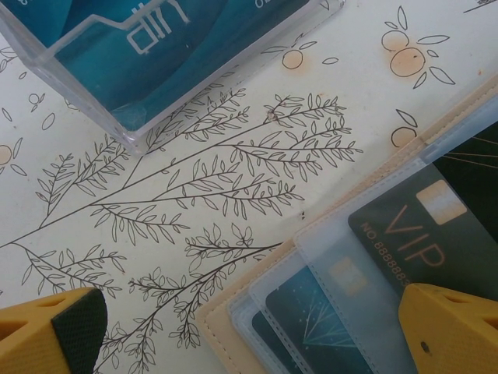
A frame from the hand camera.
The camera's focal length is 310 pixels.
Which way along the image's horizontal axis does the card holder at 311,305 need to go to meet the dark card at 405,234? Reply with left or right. right
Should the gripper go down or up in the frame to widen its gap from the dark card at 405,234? down
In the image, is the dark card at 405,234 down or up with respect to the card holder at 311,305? up
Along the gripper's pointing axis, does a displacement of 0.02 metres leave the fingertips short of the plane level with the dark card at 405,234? Nope.
